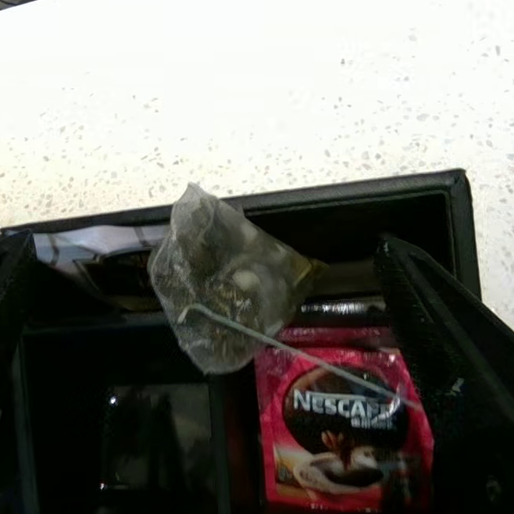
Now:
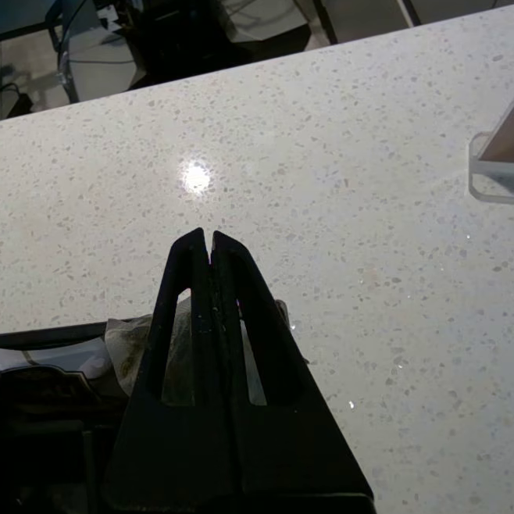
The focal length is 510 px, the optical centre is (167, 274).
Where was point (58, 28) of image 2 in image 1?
out of view
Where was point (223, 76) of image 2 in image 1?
out of view
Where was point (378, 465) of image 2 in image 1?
out of view
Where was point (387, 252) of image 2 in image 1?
out of view
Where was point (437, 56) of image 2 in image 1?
out of view
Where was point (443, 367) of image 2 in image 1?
out of view
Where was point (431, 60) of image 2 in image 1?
out of view
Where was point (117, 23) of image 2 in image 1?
out of view
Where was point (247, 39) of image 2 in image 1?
out of view
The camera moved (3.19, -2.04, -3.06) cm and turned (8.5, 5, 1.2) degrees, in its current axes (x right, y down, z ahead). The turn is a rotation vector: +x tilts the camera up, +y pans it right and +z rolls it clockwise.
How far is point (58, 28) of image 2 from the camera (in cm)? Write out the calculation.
Match in image 1: out of view, so can't triangulate
Depth ≈ 130.8 cm
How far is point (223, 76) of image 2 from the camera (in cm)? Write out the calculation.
Match in image 1: out of view, so can't triangulate
Depth ≈ 36.6 cm
